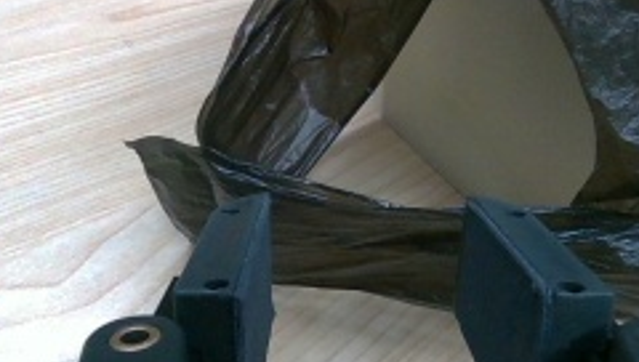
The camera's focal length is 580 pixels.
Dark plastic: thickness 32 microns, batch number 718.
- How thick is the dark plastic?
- The dark plastic is 32 microns thick.
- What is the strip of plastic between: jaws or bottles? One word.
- Jaws
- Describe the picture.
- Two dark gripper jaws are positioned around a strip of dark, shiny plastic, with a pale wood-grain surface and a beige panel behind it.
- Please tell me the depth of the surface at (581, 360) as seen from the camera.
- about 0.075 m
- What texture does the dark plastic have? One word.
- Wrinkled
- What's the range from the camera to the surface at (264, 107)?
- about 0.166 m
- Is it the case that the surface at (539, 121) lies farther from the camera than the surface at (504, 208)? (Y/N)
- Y
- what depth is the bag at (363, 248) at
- about 0.125 m
